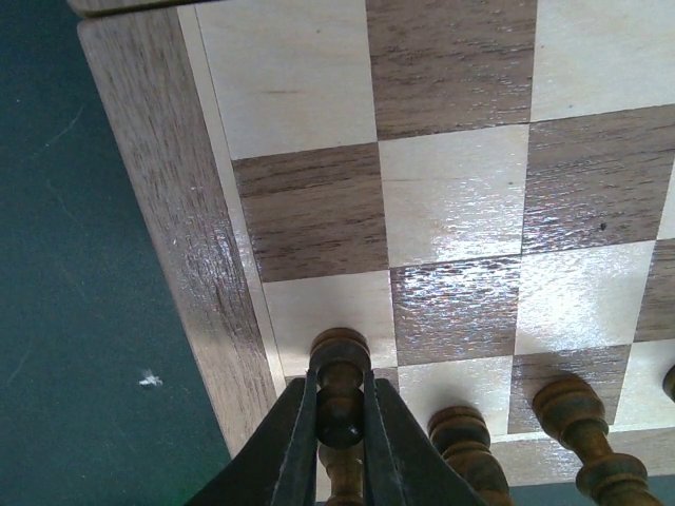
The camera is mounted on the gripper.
The real-world distance between the spot at pixel 19,472 and the spot at pixel 463,425 is approximately 180 millimetres.
The spot at pixel 420,188 is at a depth of 89 millimetres.
Between the spot at pixel 463,425 and the spot at pixel 19,472, the one more in the foreground is the spot at pixel 463,425.
In the real scene, the spot at pixel 142,479 and the spot at pixel 124,269 are separated by 99 millimetres, point to point.
The spot at pixel 142,479 appears at a camera distance of 169 millimetres.
